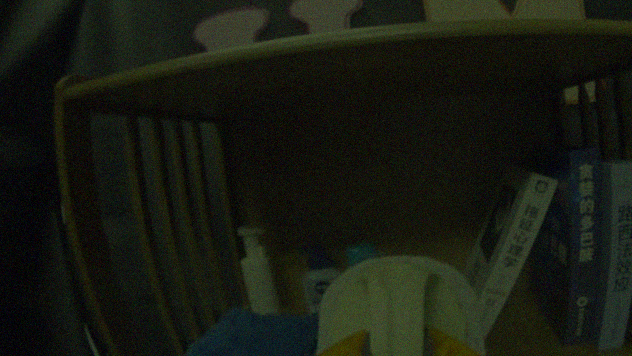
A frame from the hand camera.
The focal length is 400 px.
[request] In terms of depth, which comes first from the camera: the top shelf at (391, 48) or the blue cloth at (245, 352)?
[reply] The top shelf.
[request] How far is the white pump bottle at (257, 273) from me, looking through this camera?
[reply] 0.552 m.
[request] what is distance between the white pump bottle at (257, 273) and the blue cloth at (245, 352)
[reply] 0.174 m.
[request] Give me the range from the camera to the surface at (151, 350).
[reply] 0.664 m.
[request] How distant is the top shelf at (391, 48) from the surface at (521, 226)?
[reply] 0.280 m.
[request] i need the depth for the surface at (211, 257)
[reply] 0.532 m.
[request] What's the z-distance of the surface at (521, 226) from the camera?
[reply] 0.399 m.
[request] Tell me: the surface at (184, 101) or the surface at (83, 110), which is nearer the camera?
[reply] The surface at (83, 110).
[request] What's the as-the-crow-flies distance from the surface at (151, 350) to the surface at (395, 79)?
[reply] 0.697 m.
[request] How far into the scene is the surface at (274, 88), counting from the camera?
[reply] 0.401 m.
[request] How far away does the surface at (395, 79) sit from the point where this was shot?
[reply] 0.405 m.
